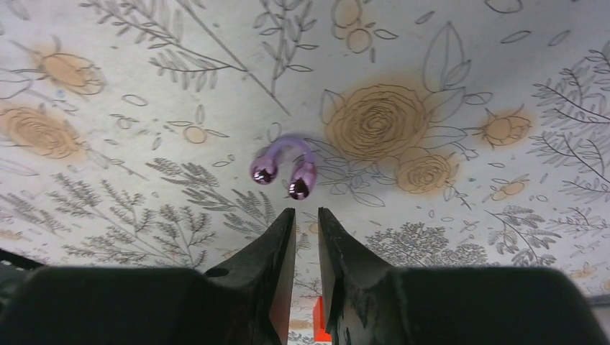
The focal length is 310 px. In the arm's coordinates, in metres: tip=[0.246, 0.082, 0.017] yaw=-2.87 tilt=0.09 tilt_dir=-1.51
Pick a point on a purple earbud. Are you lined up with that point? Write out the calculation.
Purple earbud: at (263, 168)
Where the gripper would land: (305, 191)
Error right in the picture ≈ -0.018 m
Error up in the picture ≈ 0.024 m
Picture right, in the arm's axes = (cos(yaw), sin(yaw)) = (cos(-2.87), sin(-2.87)) = (-0.963, -0.268)
Picture up, in the arm's axes = (-sin(yaw), cos(yaw)) = (0.268, -0.963)
Move = error right × picture right + error up × picture up = -0.018 × (-0.963, -0.268) + 0.024 × (0.268, -0.963) = (0.024, -0.018) m
New position = tip + move = (0.246, 0.082) + (0.024, -0.018) = (0.270, 0.064) m
Length of the move = √(0.024² + (-0.018)²) = 0.030 m
Lined up (within 0.02 m)? 0.030 ≥ 0.02, so no
